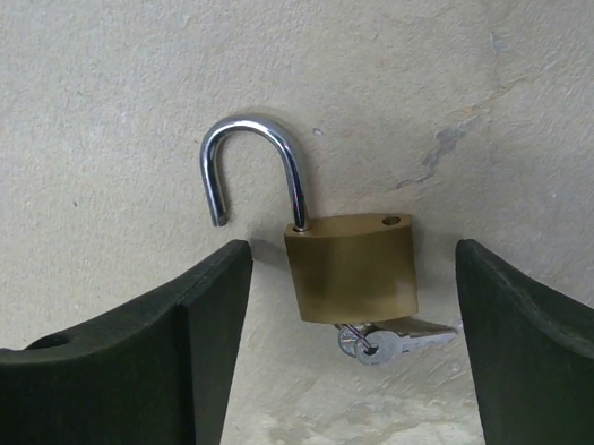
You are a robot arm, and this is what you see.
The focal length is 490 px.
Could you estimate how far the padlock is from the fingertips of the gripper? Answer: 0.9 cm.
I'm aiming for the shackle: left or right from here? Answer: Left.
Along the direction of approach, how far does the shackle lie ahead of the tips? Answer: 2.0 cm.
